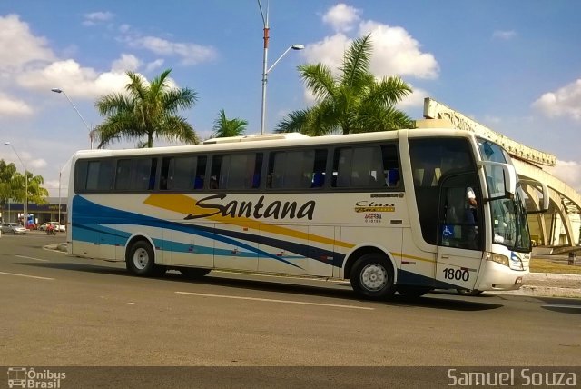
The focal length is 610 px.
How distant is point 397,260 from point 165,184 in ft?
22.8

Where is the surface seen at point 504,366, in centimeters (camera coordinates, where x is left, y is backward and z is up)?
(-231, -660, -186)

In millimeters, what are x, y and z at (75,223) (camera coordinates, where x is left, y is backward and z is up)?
(6402, -18234, -853)

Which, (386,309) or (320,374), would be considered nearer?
(320,374)

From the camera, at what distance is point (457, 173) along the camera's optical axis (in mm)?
11922

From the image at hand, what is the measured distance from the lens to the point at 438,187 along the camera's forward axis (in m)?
12.1

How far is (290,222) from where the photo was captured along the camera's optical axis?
46.3ft

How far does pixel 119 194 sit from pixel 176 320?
29.0 feet

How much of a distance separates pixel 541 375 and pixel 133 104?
25.2 meters

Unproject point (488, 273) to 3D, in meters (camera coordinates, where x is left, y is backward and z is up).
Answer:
(-3.72, -11.46, -1.47)

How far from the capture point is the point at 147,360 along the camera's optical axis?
21.7 ft

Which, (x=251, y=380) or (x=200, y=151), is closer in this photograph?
(x=251, y=380)

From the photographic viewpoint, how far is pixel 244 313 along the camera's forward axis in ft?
33.3

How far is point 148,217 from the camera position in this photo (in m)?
16.6

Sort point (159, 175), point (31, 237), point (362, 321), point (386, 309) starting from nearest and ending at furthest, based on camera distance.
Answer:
point (362, 321) < point (386, 309) < point (159, 175) < point (31, 237)

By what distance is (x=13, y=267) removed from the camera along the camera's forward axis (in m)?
18.0

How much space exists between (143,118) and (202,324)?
2062cm

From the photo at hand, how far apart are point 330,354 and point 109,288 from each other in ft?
25.1

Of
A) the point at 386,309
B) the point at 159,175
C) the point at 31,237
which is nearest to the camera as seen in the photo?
the point at 386,309

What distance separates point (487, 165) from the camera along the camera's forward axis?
1180cm

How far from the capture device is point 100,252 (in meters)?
17.7

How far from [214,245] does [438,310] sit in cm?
610
